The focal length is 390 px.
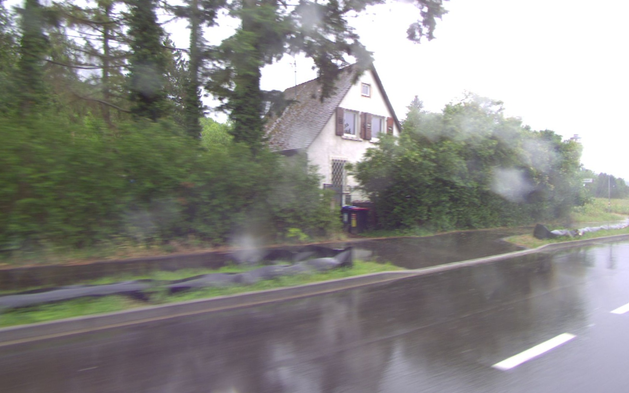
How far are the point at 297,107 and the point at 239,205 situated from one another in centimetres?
1440

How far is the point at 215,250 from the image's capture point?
9497 mm

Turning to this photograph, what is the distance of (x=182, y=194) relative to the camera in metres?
8.80

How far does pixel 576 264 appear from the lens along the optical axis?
67.4ft

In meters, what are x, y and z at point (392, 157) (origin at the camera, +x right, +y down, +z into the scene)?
(2.87, -1.40, 14.37)

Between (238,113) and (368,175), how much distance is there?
529cm

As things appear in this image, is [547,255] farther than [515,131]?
No

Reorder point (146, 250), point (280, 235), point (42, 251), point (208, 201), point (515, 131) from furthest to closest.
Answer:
point (515, 131) > point (280, 235) > point (208, 201) > point (146, 250) > point (42, 251)

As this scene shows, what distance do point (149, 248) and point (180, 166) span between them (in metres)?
1.91

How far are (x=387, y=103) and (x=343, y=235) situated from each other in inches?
506

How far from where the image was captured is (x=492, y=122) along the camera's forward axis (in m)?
14.9

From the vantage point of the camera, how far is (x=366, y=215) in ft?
54.0

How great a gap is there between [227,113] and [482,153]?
9369mm

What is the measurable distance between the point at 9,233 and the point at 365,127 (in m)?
17.4

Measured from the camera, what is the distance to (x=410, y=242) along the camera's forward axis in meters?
14.3

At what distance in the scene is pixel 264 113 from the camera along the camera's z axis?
490 inches

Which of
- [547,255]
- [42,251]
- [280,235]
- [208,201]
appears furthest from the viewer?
[547,255]

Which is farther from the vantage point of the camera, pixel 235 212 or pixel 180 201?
pixel 235 212

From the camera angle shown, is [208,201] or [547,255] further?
[547,255]

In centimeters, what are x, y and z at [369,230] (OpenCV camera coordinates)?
(207, 124, 1476)

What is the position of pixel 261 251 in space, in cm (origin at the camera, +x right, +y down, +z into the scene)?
(-145, 143, 1044)

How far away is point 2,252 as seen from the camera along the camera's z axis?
7200 mm

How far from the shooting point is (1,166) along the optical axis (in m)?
7.24
